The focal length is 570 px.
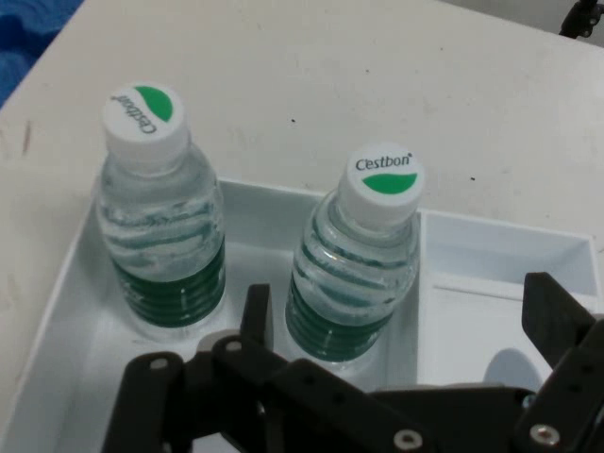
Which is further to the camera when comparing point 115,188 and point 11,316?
point 11,316

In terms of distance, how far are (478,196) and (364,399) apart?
366mm

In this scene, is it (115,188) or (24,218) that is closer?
(115,188)

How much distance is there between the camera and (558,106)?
1.678ft

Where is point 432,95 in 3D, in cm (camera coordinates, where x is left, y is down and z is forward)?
(-11.4, -11.4, 50.1)

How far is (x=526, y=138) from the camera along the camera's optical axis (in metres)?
0.484

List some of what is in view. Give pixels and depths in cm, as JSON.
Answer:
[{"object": "box wall", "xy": [52, 306], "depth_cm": 29.3}]

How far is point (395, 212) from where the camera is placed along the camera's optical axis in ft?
0.682

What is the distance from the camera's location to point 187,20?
517 millimetres

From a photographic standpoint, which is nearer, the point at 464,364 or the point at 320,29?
the point at 464,364

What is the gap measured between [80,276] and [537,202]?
33.3 cm

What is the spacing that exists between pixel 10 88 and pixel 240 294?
0.307 meters

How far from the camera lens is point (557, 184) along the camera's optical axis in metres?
0.459

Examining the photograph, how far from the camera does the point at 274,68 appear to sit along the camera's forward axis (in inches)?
19.58

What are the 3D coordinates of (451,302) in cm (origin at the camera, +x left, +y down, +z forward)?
(-7.9, 4.1, 30.5)

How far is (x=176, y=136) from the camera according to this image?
22.3 centimetres

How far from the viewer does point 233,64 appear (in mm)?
493

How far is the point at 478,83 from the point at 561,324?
40.2cm
